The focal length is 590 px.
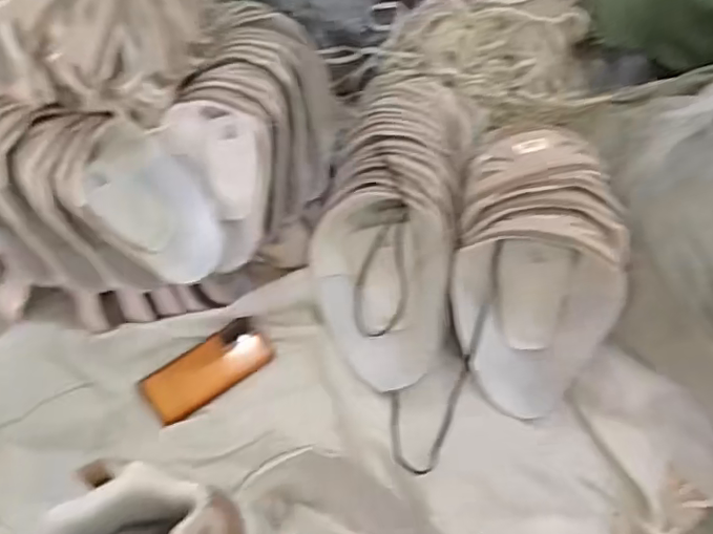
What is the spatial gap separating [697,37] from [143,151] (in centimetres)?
87.0

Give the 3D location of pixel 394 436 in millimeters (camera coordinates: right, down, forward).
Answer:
(47, 210, 724)

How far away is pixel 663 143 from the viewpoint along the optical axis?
0.759 m

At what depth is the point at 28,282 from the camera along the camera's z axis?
722 millimetres

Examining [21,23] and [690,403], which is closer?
[21,23]

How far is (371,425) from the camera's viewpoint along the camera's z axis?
0.726 meters

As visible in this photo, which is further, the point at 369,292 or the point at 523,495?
the point at 369,292

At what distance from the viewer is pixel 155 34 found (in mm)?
635

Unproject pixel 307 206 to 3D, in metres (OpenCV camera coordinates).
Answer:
(-0.066, -0.081, 0.798)

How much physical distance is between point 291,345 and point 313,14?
57.1 cm

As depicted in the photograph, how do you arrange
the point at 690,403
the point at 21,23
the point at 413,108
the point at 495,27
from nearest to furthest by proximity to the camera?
the point at 21,23, the point at 690,403, the point at 413,108, the point at 495,27

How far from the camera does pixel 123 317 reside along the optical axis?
30.32 inches

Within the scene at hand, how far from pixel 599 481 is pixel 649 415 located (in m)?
0.105

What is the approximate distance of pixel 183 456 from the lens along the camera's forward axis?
27.32 inches

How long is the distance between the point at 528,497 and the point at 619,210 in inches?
14.27

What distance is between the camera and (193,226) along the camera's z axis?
77.2 cm

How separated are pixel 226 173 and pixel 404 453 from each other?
0.438 m

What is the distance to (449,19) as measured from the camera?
915mm

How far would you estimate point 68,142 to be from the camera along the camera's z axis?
0.668 metres

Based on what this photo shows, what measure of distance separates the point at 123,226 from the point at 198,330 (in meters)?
0.169

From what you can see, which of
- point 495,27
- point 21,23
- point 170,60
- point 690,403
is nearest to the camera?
point 21,23

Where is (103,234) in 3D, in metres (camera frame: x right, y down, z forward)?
(-0.297, -0.038, 0.699)

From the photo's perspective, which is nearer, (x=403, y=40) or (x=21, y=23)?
(x=21, y=23)
